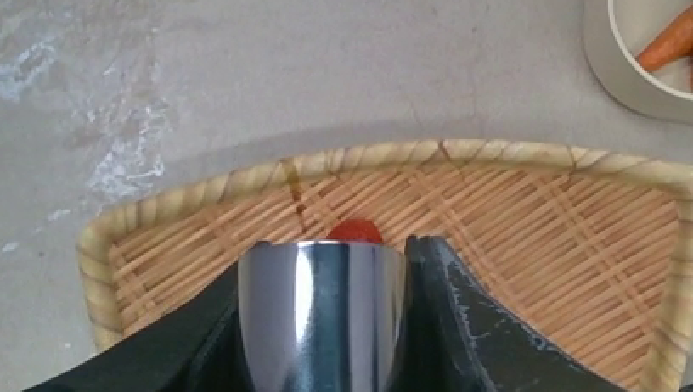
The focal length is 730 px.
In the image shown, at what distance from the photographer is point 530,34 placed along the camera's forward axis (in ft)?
1.053

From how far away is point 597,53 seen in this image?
30.0 centimetres

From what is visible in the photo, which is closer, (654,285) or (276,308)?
(276,308)

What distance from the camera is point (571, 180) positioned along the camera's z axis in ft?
0.870

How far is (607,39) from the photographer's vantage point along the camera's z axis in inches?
11.21

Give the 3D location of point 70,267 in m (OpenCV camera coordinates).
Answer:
(-0.112, 0.028, 0.308)

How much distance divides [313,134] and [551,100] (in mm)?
106

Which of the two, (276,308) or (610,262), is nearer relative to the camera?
(276,308)

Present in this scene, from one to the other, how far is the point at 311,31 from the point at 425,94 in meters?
0.058

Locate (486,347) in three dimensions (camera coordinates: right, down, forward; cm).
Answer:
(1.8, 1.9, 9.3)

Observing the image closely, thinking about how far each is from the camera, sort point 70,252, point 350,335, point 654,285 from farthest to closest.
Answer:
point 70,252 > point 654,285 > point 350,335

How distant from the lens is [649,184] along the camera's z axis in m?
0.250

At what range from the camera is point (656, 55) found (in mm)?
303

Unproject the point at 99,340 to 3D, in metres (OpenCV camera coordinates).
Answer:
(-0.087, 0.051, 0.270)

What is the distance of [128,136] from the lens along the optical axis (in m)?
0.316

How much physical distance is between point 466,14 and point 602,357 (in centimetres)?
15.6

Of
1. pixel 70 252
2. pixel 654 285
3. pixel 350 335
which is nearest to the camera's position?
pixel 350 335

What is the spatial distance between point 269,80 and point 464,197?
0.101 meters

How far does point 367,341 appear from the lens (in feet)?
0.304

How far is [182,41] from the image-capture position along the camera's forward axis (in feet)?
1.053

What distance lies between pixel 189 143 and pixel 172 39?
0.047m

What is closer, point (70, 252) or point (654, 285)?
point (654, 285)

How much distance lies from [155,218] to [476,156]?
0.391 ft
